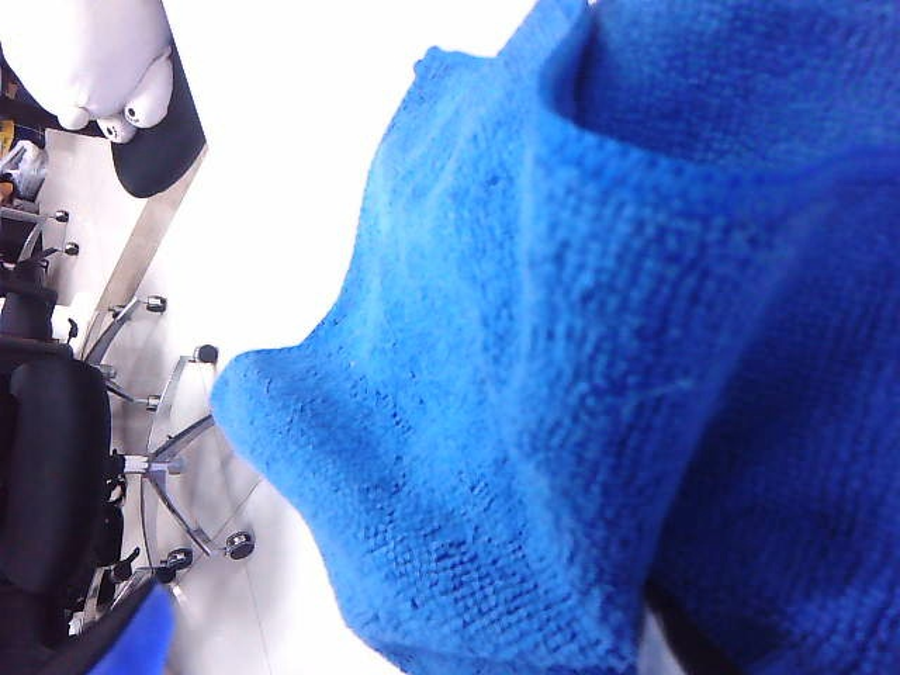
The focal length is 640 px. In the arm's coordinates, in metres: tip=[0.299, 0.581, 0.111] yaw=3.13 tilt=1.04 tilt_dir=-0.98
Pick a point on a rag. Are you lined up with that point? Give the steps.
Rag: at (563, 353)
Where the gripper would land if lowered straight down: (529, 570)
Gap right in the image ≈ 0.022 m
Gap up in the image ≈ 0.034 m
Image right, in the arm's axes = (cos(yaw), sin(yaw)) = (cos(3.13), sin(3.13)) = (-1.000, 0.012)
Image up, in the arm's axes = (-sin(yaw), cos(yaw)) = (-0.012, -1.000)
Move = gap right × image right + gap up × image up = 0.022 × (-1.000, 0.012) + 0.034 × (-0.012, -1.000) = (-0.022, -0.034) m
New position = tip + move = (0.299, 0.581) + (-0.022, -0.034) = (0.277, 0.547) m
Length of the move = √((-0.022)² + (-0.034)²) = 0.040 m
Lined up (within 0.02 m)? 0.040 ≥ 0.02, so no
